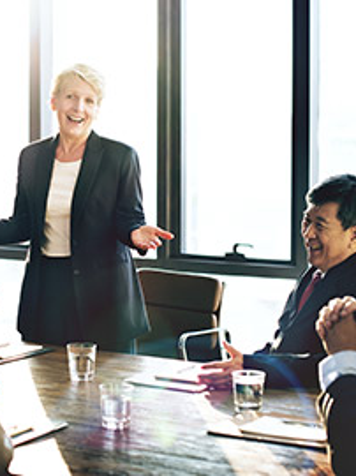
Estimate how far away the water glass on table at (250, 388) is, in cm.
251.8
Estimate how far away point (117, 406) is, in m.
2.36
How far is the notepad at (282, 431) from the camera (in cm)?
232.4
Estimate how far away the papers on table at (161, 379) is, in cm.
288.9
